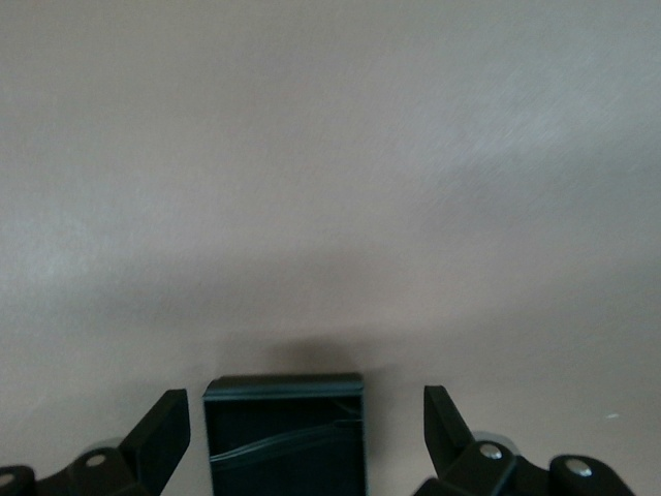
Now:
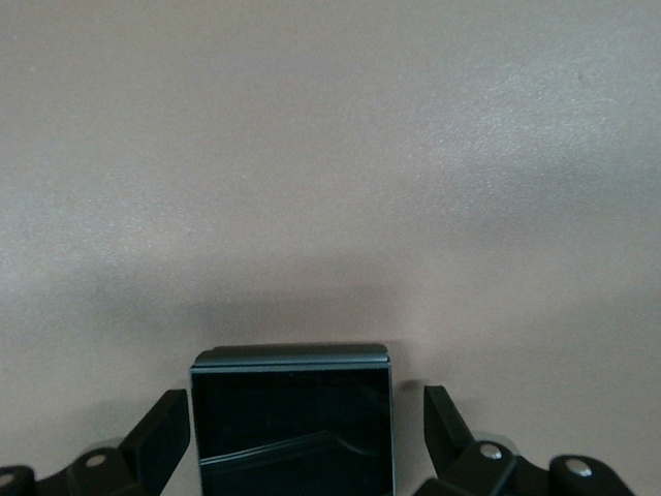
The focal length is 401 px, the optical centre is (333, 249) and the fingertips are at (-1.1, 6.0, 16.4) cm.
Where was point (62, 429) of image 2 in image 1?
[90, 406]
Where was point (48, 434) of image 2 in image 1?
[77, 411]
